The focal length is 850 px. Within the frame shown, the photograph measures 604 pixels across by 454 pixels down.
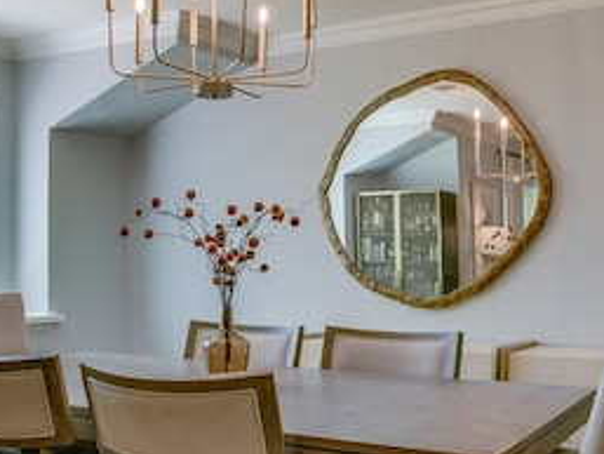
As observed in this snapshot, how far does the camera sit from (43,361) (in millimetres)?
2076

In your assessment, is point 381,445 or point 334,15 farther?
point 334,15

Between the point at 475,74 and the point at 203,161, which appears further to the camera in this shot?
the point at 203,161

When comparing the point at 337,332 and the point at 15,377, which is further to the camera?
the point at 337,332

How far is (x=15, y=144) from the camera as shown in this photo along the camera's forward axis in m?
4.84

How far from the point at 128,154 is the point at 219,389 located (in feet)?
12.0

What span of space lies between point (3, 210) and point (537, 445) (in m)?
3.66

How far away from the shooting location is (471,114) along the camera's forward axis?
4060 mm

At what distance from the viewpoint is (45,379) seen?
2.09m

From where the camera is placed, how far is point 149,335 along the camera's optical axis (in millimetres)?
5079

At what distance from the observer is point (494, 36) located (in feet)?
13.3

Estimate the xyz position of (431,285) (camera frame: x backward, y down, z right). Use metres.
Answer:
(-4.15, 0.29, 0.63)

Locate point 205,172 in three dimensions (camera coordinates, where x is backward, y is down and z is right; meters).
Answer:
(-4.89, -0.30, -0.55)

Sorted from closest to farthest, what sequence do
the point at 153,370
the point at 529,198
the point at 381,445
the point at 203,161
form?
the point at 381,445, the point at 153,370, the point at 529,198, the point at 203,161

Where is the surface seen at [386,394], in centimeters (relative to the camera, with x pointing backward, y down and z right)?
(-246, 49, 25)

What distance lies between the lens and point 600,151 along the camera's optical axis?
149 inches

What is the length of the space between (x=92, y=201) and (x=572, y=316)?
9.09 feet

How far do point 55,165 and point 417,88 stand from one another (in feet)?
6.69

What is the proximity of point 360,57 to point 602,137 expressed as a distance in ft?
4.17

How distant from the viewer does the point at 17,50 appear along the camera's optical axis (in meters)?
4.84

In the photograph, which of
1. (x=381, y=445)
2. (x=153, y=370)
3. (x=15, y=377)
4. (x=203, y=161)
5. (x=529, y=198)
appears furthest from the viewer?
(x=203, y=161)

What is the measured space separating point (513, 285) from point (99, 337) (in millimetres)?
2446

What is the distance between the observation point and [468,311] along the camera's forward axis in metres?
4.06
